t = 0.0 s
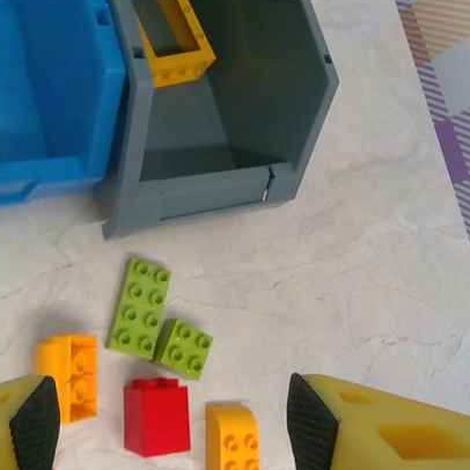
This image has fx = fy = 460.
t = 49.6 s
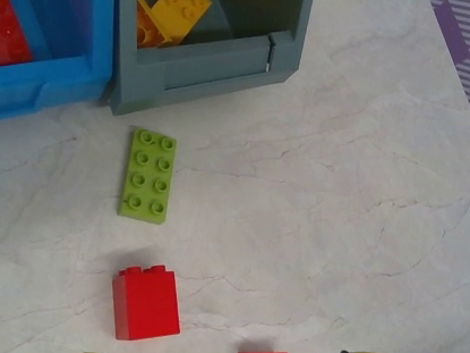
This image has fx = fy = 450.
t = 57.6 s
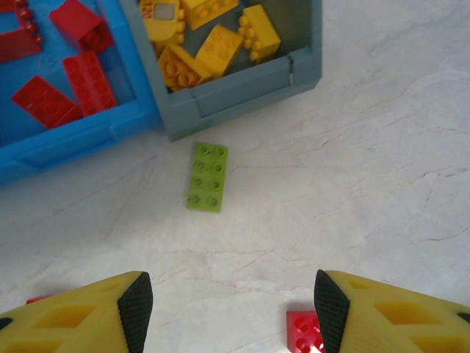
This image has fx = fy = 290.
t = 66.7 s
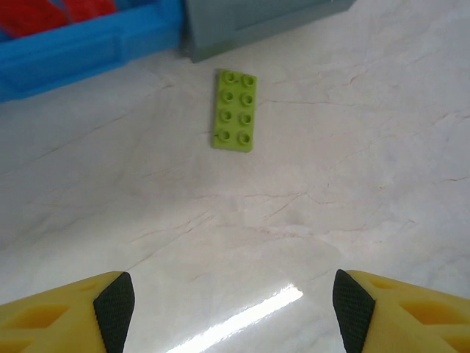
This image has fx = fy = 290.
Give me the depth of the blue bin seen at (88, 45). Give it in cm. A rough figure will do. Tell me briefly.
It's about 17 cm away.

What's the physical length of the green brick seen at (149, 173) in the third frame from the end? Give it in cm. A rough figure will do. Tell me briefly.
Probably 6 cm.

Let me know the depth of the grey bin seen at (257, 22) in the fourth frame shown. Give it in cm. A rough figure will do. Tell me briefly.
Depth: 20 cm.

